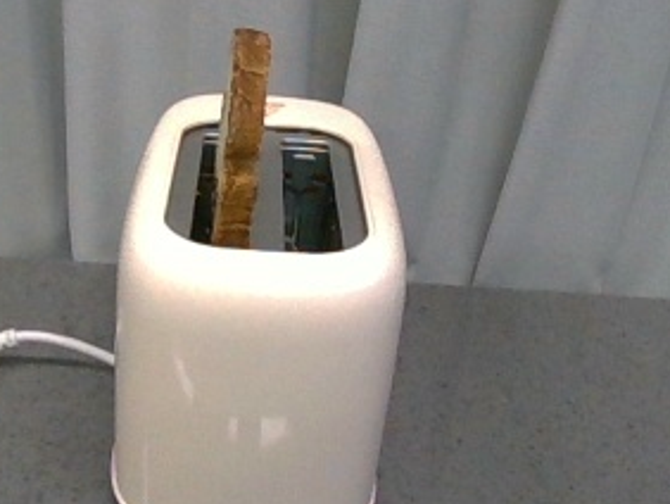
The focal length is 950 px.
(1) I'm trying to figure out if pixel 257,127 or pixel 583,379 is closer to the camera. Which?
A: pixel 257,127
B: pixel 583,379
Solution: A
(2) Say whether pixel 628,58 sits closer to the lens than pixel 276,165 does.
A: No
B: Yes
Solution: A
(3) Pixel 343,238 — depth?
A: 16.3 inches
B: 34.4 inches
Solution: A
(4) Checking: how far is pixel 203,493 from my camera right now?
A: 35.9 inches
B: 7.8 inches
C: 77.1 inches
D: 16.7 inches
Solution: D
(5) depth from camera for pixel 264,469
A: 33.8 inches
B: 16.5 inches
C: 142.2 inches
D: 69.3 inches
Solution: B
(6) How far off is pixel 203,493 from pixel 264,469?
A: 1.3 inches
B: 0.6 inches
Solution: A
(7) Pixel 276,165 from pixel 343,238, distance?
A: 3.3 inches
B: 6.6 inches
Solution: A
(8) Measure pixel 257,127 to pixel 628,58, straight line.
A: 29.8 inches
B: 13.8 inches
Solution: B
